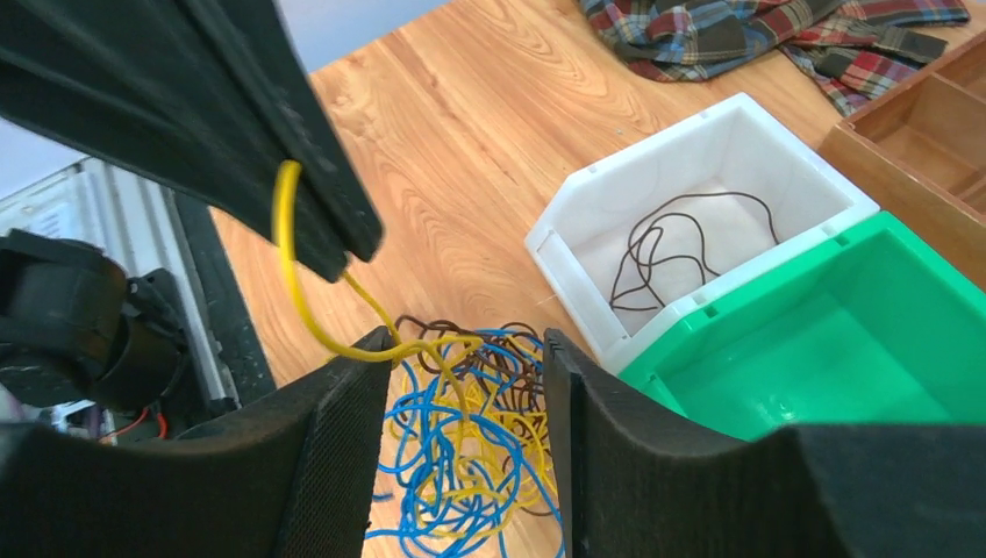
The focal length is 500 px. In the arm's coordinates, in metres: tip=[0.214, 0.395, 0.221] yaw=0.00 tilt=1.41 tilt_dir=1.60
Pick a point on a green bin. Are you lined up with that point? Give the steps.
Green bin: at (843, 342)
Where the gripper would land if lowered vertically: (523, 468)
Error right in the picture ≈ 0.216 m
Error up in the picture ≈ 0.074 m
Picture right, in the arm's axes = (cos(yaw), sin(yaw)) = (cos(0.00), sin(0.00)) = (1.000, 0.000)
Picture up, in the arm's axes = (-sin(yaw), cos(yaw)) = (0.000, 1.000)
Move = error right × picture right + error up × picture up = 0.216 × (1.000, 0.000) + 0.074 × (0.000, 1.000) = (0.216, 0.074) m
New position = tip + move = (0.214, 0.395) + (0.216, 0.074) = (0.430, 0.469) m
Distance to move = √(0.216² + 0.074²) = 0.228 m
Lined up (within 0.02 m)? 0.228 ≥ 0.02, so no
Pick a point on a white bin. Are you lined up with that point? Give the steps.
White bin: at (727, 150)
Where the gripper would land if lowered vertically: (523, 468)
Error right in the picture ≈ 0.164 m
Error up in the picture ≈ 0.215 m
Picture right, in the arm's axes = (cos(yaw), sin(yaw)) = (cos(0.00), sin(0.00)) = (1.000, 0.000)
Picture up, in the arm's axes = (-sin(yaw), cos(yaw)) = (0.000, 1.000)
Move = error right × picture right + error up × picture up = 0.164 × (1.000, 0.000) + 0.215 × (0.000, 1.000) = (0.164, 0.215) m
New position = tip + move = (0.214, 0.395) + (0.164, 0.215) = (0.378, 0.610) m
Distance to move = √(0.164² + 0.215²) = 0.270 m
Lined up (within 0.02 m)? 0.270 ≥ 0.02, so no
